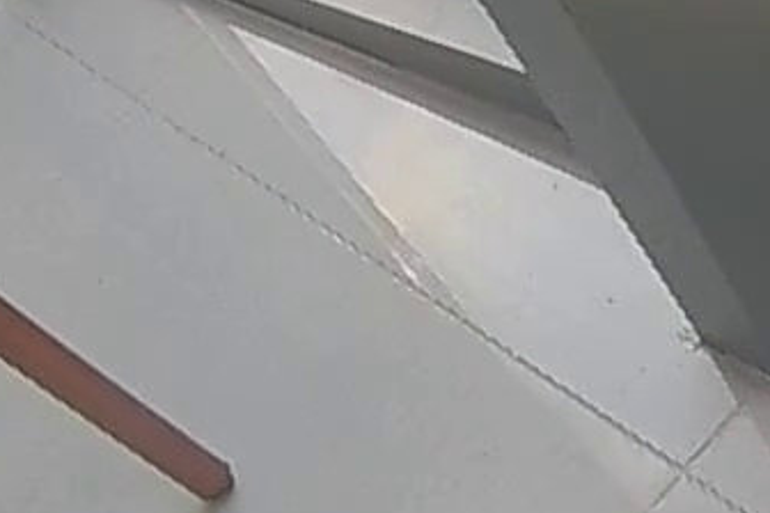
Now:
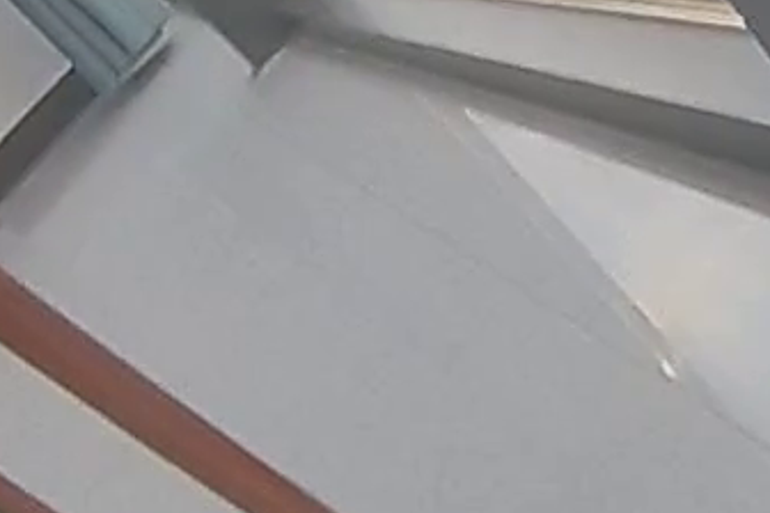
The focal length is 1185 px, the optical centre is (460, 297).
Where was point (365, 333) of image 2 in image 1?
[136, 232]
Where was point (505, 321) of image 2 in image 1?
[267, 225]
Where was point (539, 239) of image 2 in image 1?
[299, 152]
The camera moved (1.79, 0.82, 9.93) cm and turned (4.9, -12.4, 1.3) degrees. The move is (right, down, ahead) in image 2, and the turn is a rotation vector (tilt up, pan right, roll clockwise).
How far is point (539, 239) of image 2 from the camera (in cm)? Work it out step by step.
Same point in image 1: (299, 152)
Lens distortion: small
Corrected for the turn = (299, 152) rotated by (-4.9, 12.4, -1.3) degrees = (555, 256)
Shift in y = 256 − 239 = 17 px
Pixels from centre = 256 − 297 = -41 px
Depth = (focal length × move down − pixels from centre × move ahead) ÷ shift = (1185 × 0.82 − (-41) × 9.93) ÷ 17 = (971.7 − (-407.13)) ÷ 17 = 1378.83 ÷ 17 = 81.1 cm
